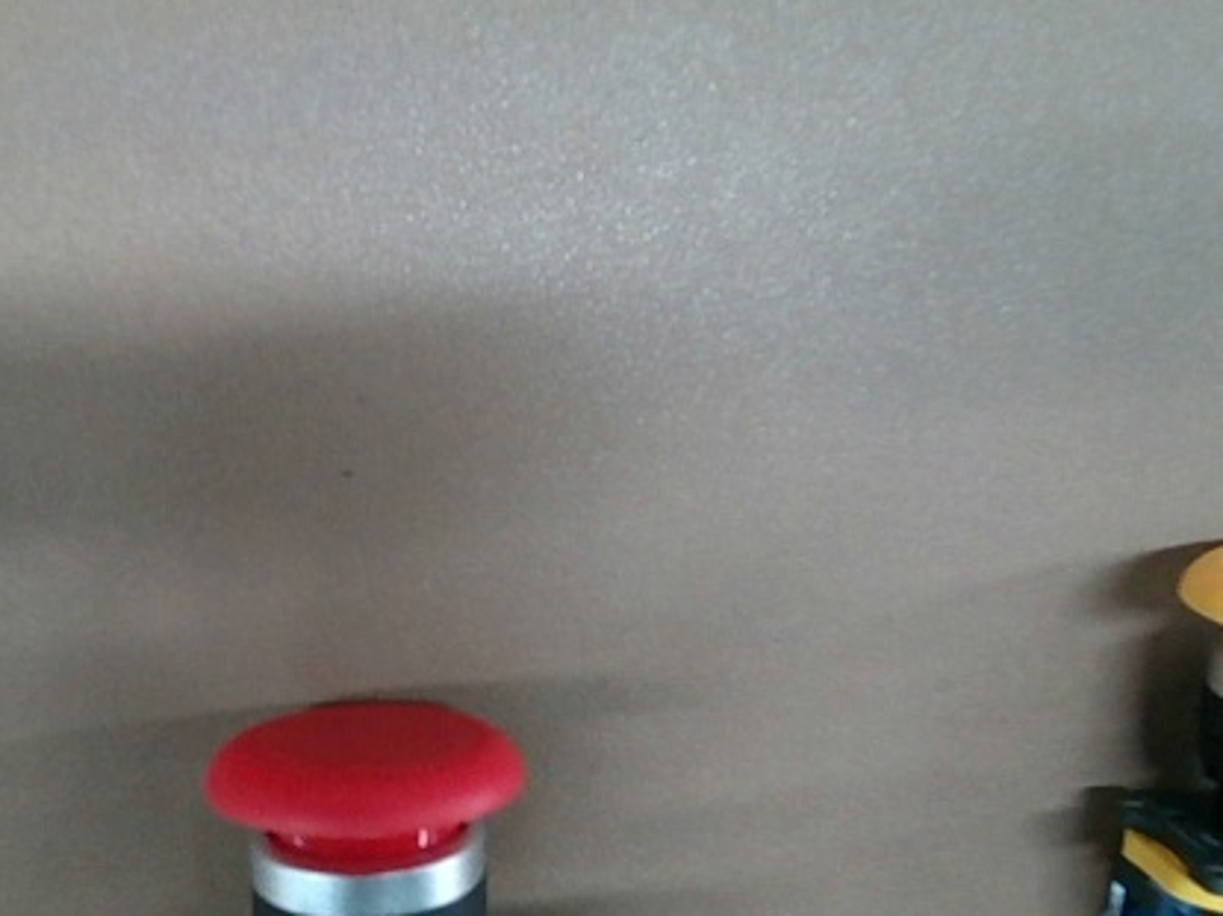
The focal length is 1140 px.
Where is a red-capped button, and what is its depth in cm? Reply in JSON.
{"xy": [358, 787], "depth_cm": 12.9}
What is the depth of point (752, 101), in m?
0.13
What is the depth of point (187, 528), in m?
0.14
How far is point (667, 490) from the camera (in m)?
0.14
